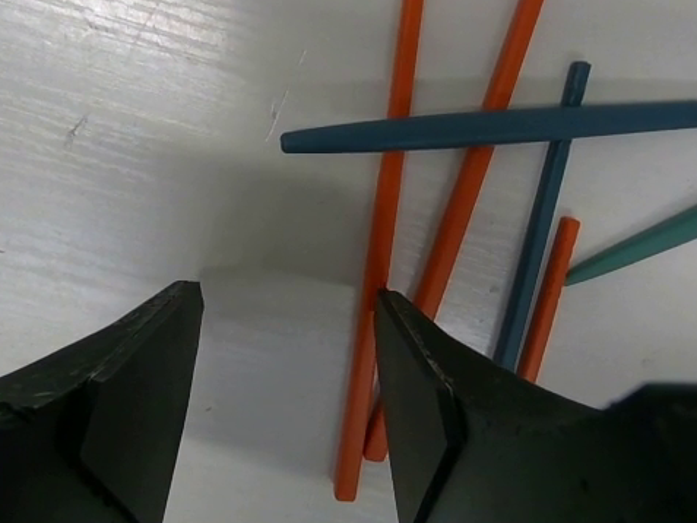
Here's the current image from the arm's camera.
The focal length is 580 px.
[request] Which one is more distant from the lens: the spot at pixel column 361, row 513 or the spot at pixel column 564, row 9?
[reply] The spot at pixel column 361, row 513.
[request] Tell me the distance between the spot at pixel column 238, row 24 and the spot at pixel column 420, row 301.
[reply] 8.7 cm.
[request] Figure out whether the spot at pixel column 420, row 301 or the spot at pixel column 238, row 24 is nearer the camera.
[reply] The spot at pixel column 238, row 24.
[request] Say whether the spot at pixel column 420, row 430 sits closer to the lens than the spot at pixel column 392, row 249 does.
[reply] Yes.
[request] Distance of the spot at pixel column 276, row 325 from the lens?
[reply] 16.3 cm.
